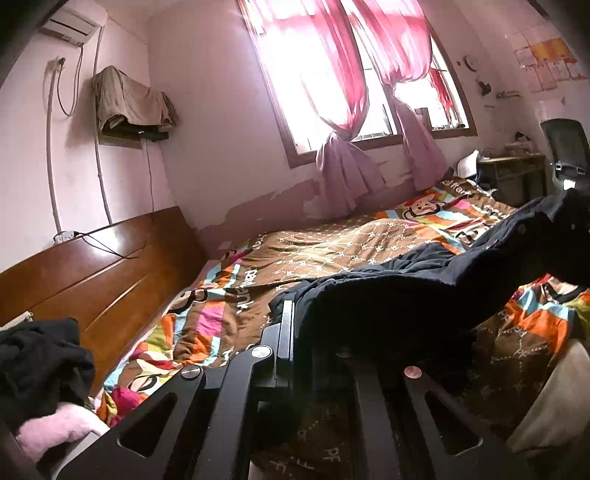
Input: What depth would a depth sensor at the camera report for the point at <174, 126>?
a: 561 centimeters
b: 135 centimeters
c: 275 centimeters
d: 66 centimeters
Output: b
Input: quick check: the point at <370, 253> or the point at <317, 64> closer to cam?
a: the point at <317, 64>
b: the point at <370, 253>
Output: b
Input: What's the camera's distance to the point at <355, 355>?
a: 7 centimeters
b: 4 centimeters
Output: a
